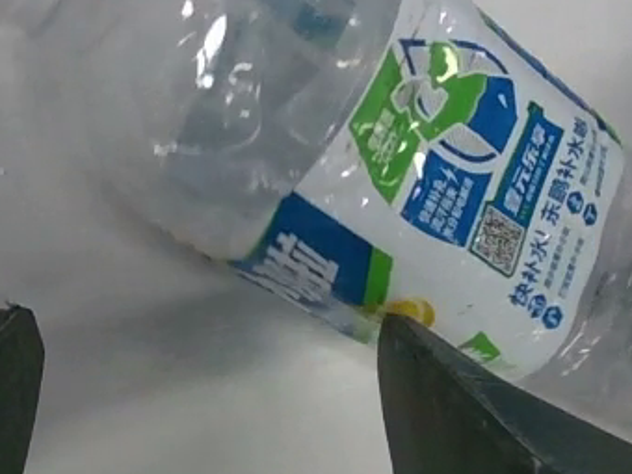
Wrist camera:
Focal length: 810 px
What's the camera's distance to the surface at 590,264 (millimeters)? approx. 167 mm
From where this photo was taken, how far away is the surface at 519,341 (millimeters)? approx. 162 mm
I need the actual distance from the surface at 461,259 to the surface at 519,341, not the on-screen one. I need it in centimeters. approx. 2.3 cm
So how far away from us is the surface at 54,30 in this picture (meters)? approx. 0.163 m
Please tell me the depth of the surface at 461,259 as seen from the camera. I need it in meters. approx. 0.151 m
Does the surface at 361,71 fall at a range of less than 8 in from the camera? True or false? true
